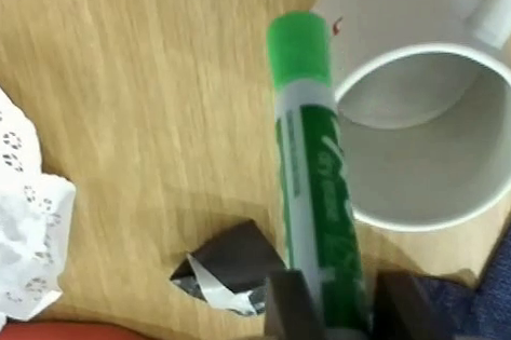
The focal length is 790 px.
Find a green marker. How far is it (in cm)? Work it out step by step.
Position in the image: (320, 227)
Endpoints: (285, 227), (351, 217)
Size in pixels = √((351 - 285)² + (227 - 217)²) = 67 px
Physical size ≈ 1.5 cm
Depth = focal length · physical size / size in pixels = 790 · 1.5 / 67 = 17.7 cm
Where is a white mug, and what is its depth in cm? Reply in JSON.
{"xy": [420, 14], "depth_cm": 31.2}
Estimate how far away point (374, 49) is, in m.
0.30
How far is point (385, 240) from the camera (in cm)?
46.2
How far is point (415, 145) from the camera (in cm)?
38.8
